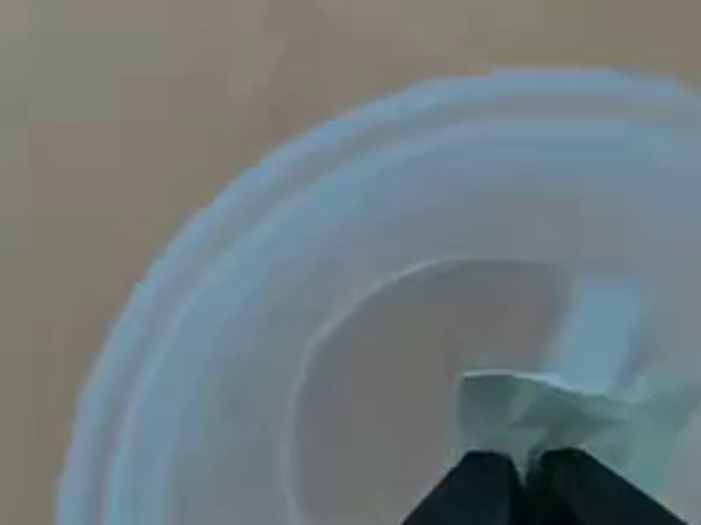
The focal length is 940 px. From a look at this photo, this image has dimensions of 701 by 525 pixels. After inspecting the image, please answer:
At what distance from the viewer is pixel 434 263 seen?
0.500ft

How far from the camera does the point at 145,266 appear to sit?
15.3 cm

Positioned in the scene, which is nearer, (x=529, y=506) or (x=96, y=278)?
(x=529, y=506)

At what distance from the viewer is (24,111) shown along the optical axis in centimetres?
15.3

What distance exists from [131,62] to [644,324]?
0.305ft

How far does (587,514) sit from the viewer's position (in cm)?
8.2

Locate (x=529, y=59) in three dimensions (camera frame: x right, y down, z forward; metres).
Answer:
(0.029, -0.033, 0.153)

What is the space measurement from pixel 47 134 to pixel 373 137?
0.170 feet

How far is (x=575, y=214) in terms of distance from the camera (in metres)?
0.152

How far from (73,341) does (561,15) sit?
3.74 inches

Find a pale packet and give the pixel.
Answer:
(581, 402)

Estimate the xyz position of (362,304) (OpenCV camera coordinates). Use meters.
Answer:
(0.002, 0.007, 0.153)

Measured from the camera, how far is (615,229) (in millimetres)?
152

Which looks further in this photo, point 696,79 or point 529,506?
point 696,79

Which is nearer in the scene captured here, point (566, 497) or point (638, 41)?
point (566, 497)

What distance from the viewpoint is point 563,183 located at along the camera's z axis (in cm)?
15.2

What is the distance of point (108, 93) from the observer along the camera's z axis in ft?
0.502
